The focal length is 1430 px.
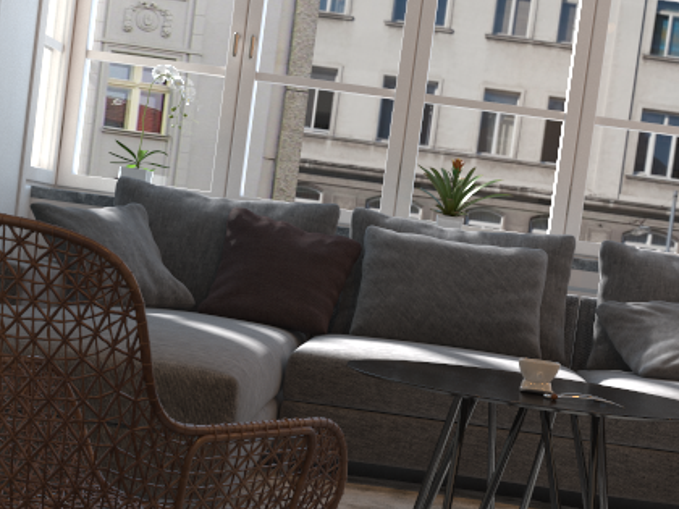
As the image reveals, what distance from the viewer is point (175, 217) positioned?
517cm

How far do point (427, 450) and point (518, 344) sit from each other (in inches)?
29.7

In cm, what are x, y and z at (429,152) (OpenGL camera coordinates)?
(384, 432, -6123)

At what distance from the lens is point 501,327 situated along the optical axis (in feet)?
16.0

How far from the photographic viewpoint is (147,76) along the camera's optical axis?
63734mm

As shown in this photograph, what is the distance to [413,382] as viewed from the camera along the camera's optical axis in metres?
2.96

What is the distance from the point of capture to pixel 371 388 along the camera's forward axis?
4.26m

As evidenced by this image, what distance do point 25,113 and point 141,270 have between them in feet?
2.99

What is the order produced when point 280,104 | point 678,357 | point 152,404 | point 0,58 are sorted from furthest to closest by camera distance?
point 280,104 → point 0,58 → point 678,357 → point 152,404

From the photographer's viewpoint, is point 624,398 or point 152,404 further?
point 624,398

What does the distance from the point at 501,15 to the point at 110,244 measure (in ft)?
187

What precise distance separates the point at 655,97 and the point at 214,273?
5501 centimetres

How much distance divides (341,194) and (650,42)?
14.5 metres

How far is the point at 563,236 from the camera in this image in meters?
5.20

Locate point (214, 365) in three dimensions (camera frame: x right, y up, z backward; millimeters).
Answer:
(-296, -265, -3383)

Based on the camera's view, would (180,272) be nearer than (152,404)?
No

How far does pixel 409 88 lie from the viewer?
578 centimetres

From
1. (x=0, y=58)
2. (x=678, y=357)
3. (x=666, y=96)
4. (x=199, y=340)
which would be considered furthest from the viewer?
(x=666, y=96)

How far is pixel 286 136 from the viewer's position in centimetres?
6207

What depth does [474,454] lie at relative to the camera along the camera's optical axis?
13.9ft

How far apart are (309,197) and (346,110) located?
4102mm

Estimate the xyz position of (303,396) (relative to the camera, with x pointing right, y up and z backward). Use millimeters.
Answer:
(-109, -427, -4274)

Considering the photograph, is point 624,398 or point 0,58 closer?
point 624,398
